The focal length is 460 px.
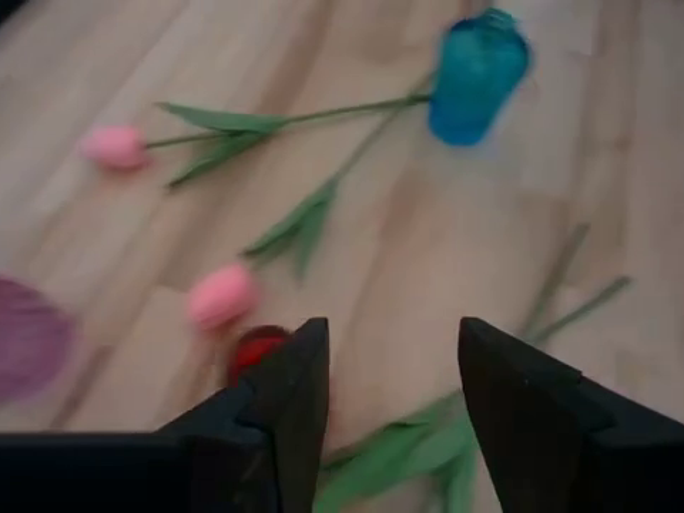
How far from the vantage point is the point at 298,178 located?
0.370 meters

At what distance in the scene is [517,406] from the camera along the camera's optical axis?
0.245 ft

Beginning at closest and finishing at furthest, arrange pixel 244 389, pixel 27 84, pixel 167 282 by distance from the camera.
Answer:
pixel 244 389 → pixel 167 282 → pixel 27 84

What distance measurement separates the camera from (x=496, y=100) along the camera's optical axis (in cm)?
34.5

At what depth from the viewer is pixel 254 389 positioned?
69mm

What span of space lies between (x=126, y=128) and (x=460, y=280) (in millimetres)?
275

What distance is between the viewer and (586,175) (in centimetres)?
39.0

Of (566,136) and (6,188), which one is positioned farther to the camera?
(566,136)

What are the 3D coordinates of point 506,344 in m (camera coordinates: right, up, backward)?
(0.032, -0.017, -0.088)

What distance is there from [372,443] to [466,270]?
0.143 m

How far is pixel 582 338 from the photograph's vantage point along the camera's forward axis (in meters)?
0.324

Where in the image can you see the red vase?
(260, 349)

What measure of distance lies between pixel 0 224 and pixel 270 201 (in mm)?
193

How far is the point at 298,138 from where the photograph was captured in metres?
0.388

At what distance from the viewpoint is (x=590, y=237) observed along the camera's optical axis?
0.363 meters

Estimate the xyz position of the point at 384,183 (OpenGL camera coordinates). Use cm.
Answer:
(3.4, 5.9, -37.3)

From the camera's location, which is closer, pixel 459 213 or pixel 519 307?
pixel 519 307

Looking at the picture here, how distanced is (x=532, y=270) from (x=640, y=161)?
0.164m
